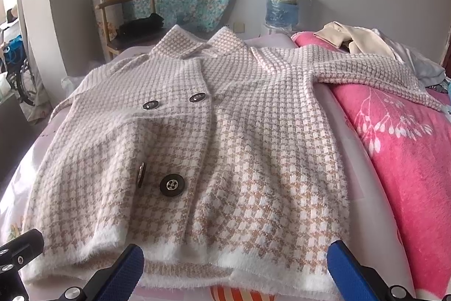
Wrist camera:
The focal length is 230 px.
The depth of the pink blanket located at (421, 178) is 22.0 cm.
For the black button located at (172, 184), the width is 2.8 cm.
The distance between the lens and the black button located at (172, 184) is 23.4 cm.
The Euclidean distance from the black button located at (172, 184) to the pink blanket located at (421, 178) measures 30.8 cm.
